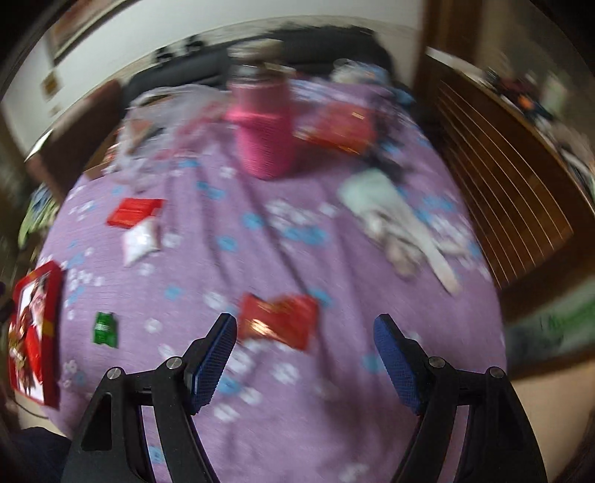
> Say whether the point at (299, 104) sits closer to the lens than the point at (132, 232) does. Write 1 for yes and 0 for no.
0
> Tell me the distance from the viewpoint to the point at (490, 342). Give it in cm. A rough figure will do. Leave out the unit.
18
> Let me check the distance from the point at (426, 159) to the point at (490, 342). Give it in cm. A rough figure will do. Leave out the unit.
28
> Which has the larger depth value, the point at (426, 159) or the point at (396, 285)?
point at (426, 159)
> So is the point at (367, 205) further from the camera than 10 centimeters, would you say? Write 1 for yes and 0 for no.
1
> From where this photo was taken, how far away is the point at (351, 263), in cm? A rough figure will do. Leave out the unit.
24
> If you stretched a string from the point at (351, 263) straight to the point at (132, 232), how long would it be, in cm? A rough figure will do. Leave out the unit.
29
